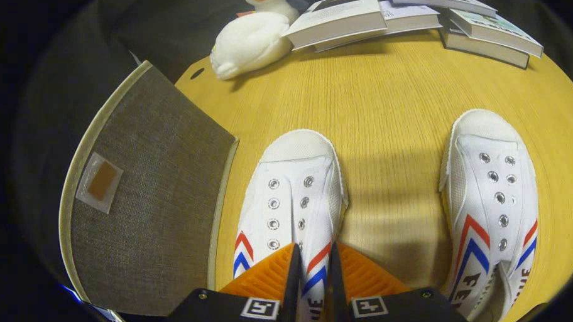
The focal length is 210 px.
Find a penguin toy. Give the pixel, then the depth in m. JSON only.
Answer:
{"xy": [256, 33], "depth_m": 0.293}

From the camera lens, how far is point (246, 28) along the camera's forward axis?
0.293 m

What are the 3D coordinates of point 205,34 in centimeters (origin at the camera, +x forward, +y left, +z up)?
(59.6, 33.1, 54.9)

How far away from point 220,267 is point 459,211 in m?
0.248

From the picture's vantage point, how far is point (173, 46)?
2.094 feet

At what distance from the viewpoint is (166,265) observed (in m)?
0.149

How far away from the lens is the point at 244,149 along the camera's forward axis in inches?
10.96

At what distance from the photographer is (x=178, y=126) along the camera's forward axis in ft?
0.619

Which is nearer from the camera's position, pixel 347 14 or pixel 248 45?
pixel 347 14

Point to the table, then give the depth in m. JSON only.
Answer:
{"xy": [391, 102], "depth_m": 0.206}

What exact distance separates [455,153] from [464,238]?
0.239ft

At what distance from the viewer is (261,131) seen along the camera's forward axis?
0.281 metres

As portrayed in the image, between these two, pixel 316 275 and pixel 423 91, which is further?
pixel 423 91

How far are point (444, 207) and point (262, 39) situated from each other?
37.2 cm

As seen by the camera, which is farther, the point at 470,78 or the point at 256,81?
the point at 256,81

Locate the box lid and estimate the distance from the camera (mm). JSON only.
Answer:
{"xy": [149, 196], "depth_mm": 153}

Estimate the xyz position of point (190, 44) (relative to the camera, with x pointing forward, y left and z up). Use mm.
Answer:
(640, 408, 534)

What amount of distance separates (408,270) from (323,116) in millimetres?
211

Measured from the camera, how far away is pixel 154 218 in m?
0.154

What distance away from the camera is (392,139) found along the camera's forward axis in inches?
7.35
